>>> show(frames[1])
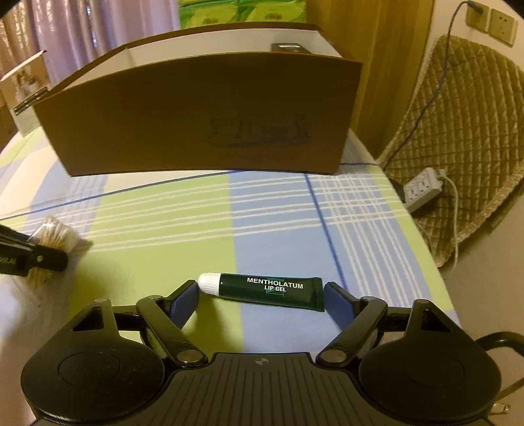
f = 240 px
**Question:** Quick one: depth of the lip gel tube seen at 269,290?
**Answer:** approximately 13.9 centimetres

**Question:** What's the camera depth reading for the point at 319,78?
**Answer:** approximately 15.4 centimetres

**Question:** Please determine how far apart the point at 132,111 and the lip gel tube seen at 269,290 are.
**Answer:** approximately 18.9 centimetres

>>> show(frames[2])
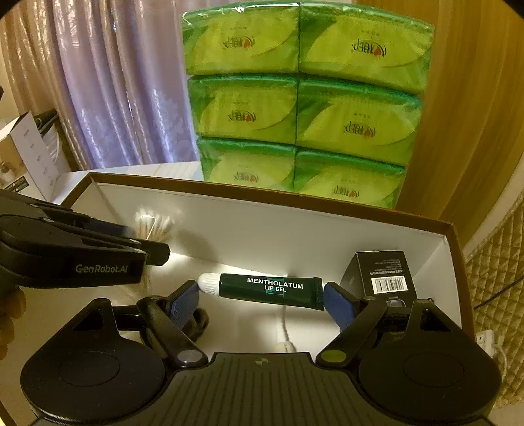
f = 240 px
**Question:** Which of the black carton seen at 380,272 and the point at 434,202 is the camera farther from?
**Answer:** the point at 434,202

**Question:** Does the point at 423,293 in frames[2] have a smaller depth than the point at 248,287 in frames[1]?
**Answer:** no

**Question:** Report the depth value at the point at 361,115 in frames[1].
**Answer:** approximately 69.0 centimetres

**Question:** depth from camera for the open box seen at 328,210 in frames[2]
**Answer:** approximately 16.6 centimetres

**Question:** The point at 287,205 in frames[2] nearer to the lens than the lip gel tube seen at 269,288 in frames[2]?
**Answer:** no

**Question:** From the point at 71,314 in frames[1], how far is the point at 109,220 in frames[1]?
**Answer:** approximately 9.9 centimetres

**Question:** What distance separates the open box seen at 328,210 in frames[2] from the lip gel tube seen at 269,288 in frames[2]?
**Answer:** approximately 7.0 centimetres

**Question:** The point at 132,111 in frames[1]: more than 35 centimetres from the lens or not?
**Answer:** no

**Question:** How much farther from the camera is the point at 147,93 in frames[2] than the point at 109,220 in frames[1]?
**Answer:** 80.9 centimetres

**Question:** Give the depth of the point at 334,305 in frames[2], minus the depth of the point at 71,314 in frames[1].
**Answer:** -3.2 centimetres

